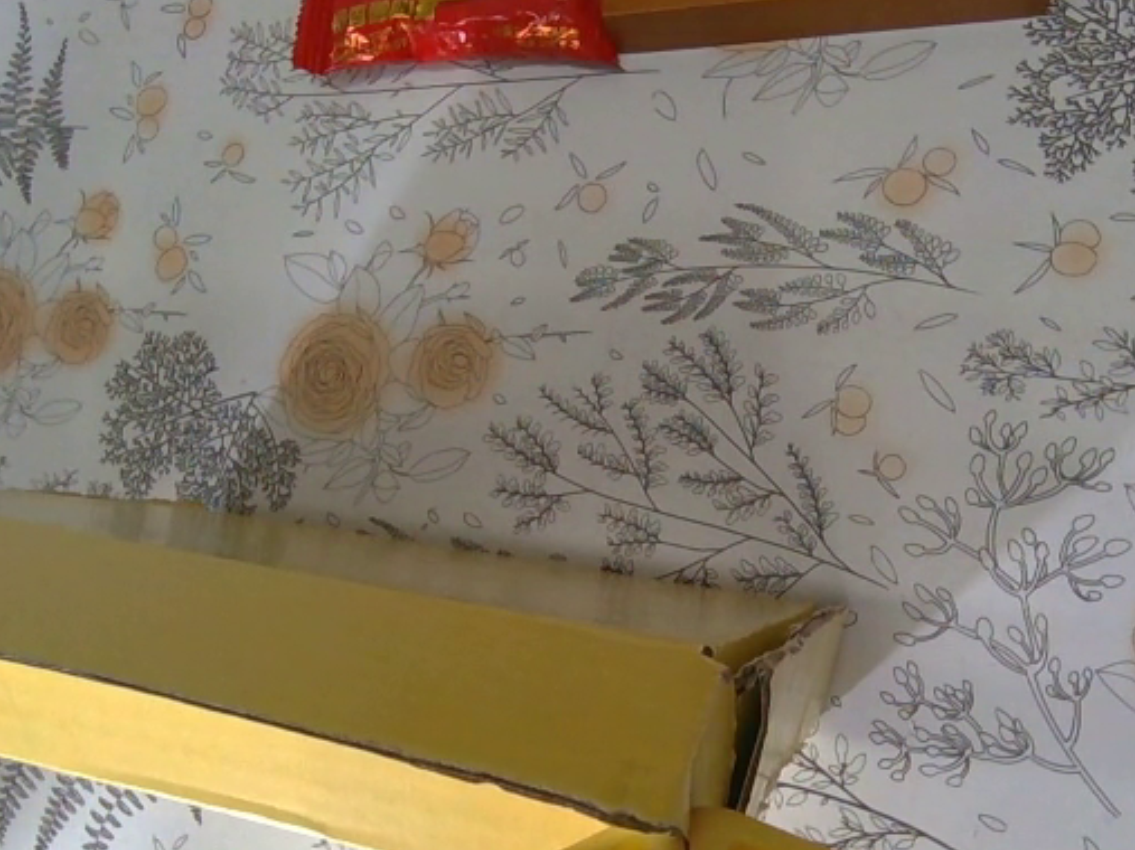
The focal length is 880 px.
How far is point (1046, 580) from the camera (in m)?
0.218
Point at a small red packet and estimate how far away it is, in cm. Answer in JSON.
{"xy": [352, 27], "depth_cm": 26.8}
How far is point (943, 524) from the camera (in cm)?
22.6
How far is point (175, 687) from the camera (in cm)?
11.9
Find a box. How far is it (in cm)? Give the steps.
Location: (652, 21)
Edges: (607, 20), (979, 20)
Size in pixels = 979 - 607 = 372 px
Real size ~ 10.2 cm
Distance from the camera = focal length * real size / size in pixels = 880 * 10.2 / 372 = 24.1 cm
